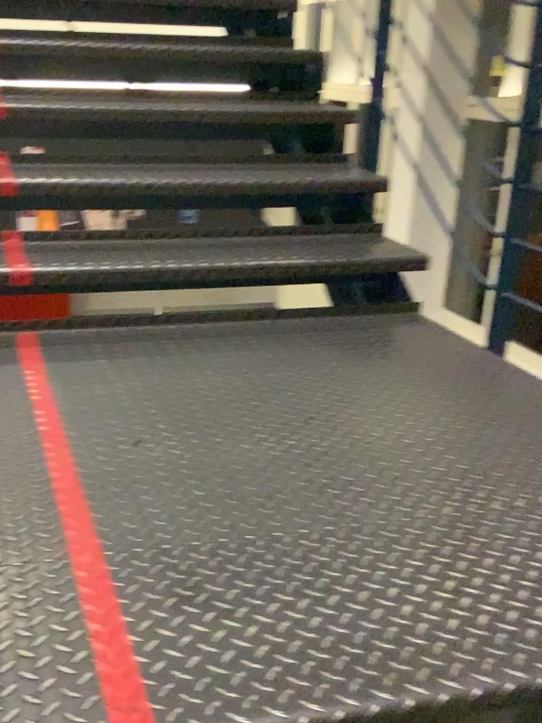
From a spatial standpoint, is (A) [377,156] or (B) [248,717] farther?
(A) [377,156]

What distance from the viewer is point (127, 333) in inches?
91.7

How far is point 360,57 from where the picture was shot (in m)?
3.10

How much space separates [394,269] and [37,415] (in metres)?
1.28

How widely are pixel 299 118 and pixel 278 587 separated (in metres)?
2.24

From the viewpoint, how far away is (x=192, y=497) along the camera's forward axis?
4.87 ft

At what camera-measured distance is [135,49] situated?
3.15m

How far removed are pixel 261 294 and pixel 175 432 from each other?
0.89 m

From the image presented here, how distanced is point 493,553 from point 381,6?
2.16 m

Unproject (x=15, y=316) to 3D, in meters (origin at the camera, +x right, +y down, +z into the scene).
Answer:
(-0.65, -0.12, 2.31)

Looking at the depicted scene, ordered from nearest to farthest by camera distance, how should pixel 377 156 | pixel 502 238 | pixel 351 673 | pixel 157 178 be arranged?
pixel 351 673 → pixel 502 238 → pixel 157 178 → pixel 377 156

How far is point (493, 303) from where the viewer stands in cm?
245

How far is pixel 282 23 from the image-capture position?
3608 millimetres

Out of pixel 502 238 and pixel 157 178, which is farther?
pixel 157 178

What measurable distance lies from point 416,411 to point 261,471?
46cm

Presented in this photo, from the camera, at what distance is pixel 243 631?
3.75ft

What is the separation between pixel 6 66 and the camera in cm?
304

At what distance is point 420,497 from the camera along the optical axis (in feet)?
5.05

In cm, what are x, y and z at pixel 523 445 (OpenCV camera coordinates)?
(48, 16, 176)

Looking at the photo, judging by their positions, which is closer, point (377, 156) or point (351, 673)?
point (351, 673)

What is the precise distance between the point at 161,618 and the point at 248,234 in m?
1.70

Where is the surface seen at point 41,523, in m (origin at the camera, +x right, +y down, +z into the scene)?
(-0.35, 0.25, 1.37)

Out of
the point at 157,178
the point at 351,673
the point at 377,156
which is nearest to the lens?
the point at 351,673
